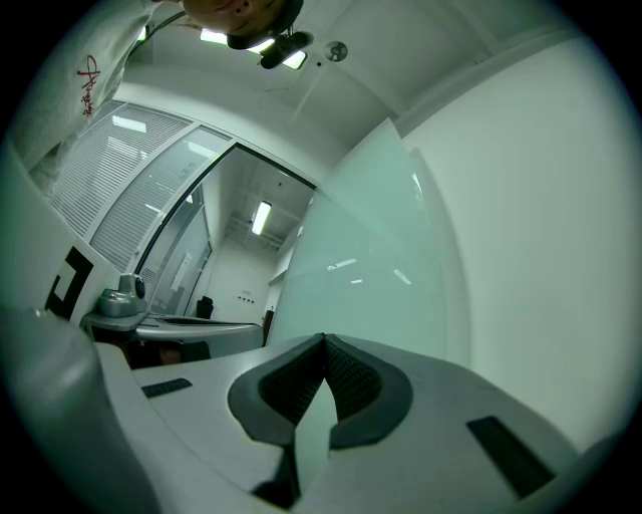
(1) Please verify whether the lens is less than 2 metres from pixel 265,285.
A. Yes B. No
Solution: B
(2) Which is nearer to the camera, would you say: pixel 194,288 or pixel 230,238?
A. pixel 230,238 B. pixel 194,288
Solution: B
(3) Compute the depth of pixel 189,235 in camera coordinates.
A. 1.9 metres B. 1.0 metres
Solution: A
(4) Pixel 248,168 further away than pixel 213,262?
A. Yes B. No
Solution: B
